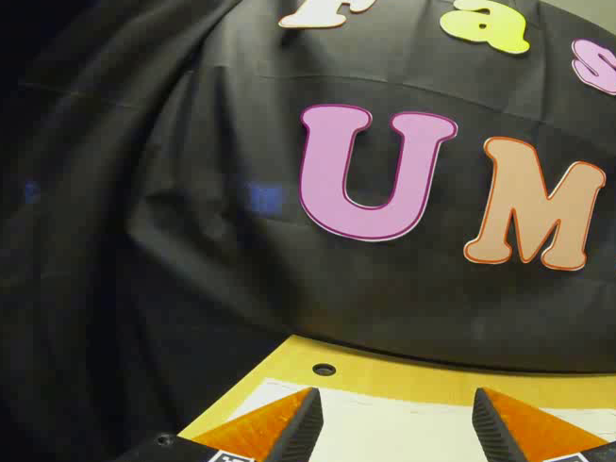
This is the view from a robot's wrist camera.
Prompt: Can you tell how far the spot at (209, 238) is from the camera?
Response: 70.9 cm

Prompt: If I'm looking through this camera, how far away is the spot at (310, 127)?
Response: 60.8 cm

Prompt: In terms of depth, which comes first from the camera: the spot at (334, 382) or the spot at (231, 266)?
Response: the spot at (334, 382)

